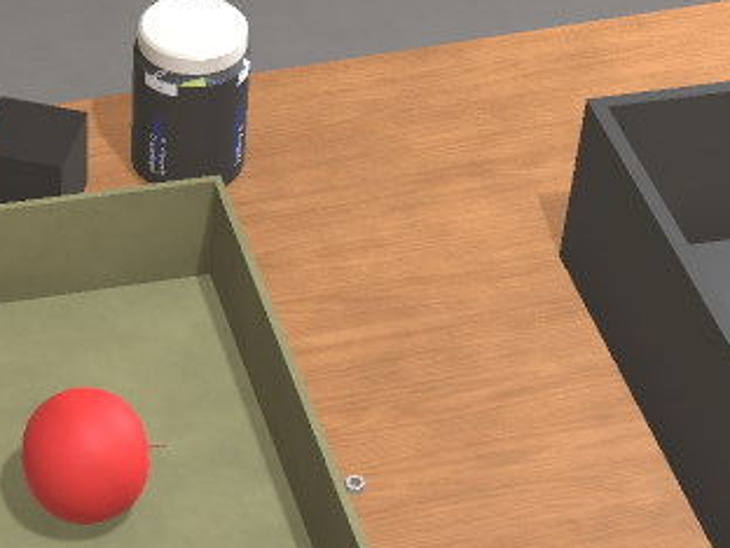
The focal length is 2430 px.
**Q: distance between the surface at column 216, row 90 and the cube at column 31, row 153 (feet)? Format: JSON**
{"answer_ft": 0.4}

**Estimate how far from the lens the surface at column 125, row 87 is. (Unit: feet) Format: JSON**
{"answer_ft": 9.6}

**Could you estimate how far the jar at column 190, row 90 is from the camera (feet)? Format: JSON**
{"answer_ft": 4.7}

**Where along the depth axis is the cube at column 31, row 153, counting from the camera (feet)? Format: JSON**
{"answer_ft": 4.7}

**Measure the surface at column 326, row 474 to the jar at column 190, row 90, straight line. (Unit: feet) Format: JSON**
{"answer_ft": 1.0}

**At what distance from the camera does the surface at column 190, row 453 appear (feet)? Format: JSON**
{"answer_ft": 4.4}

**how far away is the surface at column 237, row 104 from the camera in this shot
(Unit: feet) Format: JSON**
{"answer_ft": 4.8}

